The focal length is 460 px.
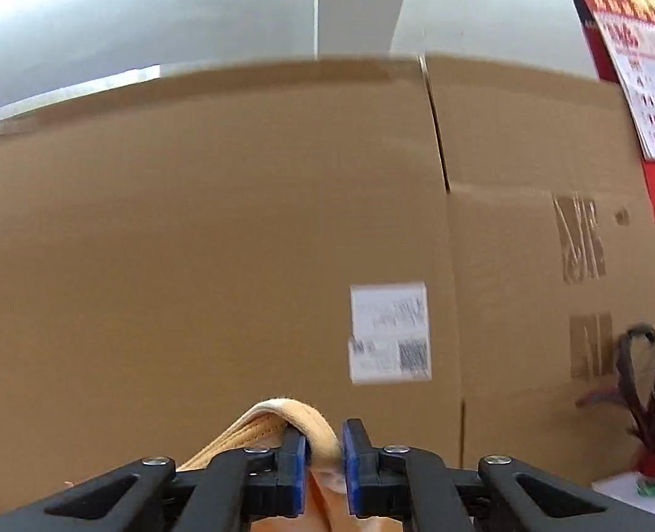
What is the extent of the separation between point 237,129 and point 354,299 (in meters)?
0.207

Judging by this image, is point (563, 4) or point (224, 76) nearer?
point (224, 76)

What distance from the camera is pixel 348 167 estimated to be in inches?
17.55

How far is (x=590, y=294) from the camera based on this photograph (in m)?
0.457

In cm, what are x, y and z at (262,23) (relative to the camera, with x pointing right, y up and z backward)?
(-22.4, 84.9, -143.7)

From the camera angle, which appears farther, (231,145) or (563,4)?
(563,4)

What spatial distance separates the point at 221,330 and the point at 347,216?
162 mm

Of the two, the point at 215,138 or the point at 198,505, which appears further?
the point at 215,138

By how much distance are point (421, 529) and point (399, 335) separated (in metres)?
0.373

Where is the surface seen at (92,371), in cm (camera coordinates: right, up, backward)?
(-24.2, -10.3, -42.1)

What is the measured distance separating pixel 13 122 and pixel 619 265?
29.54 inches

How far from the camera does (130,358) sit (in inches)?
16.63

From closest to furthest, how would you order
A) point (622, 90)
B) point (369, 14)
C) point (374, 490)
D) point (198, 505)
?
point (198, 505) → point (374, 490) → point (622, 90) → point (369, 14)

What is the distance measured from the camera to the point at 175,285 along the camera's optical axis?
42.9cm

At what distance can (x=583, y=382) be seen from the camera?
1.462ft

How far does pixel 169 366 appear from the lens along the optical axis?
42.2 cm

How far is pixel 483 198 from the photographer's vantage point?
0.451 meters

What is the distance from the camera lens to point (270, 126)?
1.477ft

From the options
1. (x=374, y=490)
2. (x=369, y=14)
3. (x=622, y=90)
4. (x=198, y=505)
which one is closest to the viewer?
(x=198, y=505)

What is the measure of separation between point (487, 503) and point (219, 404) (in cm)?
37.9

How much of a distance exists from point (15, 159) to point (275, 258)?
343 mm

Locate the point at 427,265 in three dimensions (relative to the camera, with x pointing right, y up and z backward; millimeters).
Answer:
(96, 2, -438)

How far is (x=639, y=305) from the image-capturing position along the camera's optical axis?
467 millimetres
